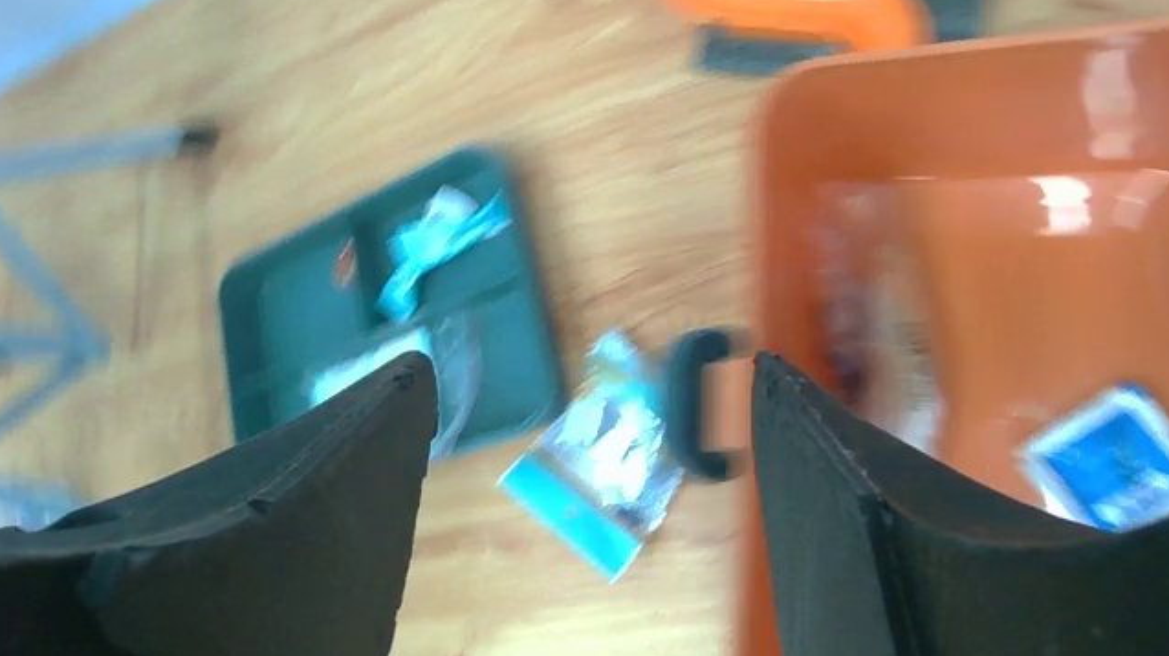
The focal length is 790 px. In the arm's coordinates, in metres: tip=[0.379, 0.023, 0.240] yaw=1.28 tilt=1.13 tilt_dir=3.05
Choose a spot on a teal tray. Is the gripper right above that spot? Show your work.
Teal tray: at (301, 321)
Where the gripper would land: (730, 400)
Offset right in the image ≈ -0.306 m
Offset up in the image ≈ 0.063 m
Image right, in the arm's axes = (cos(yaw), sin(yaw)) = (cos(1.28), sin(1.28)) = (0.287, 0.958)
Image up, in the arm's axes = (-sin(yaw), cos(yaw)) = (-0.958, 0.287)
Move = offset right · image right + offset up · image up = -0.306 · (0.287, 0.958) + 0.063 · (-0.958, 0.287) = (-0.148, -0.275) m
New position = tip + move = (0.379, 0.023) + (-0.148, -0.275) = (0.231, -0.252) m
Distance to move = √((-0.148)² + (-0.275)²) = 0.312 m
Lined up (within 0.02 m)? 0.312 ≥ 0.02, so no
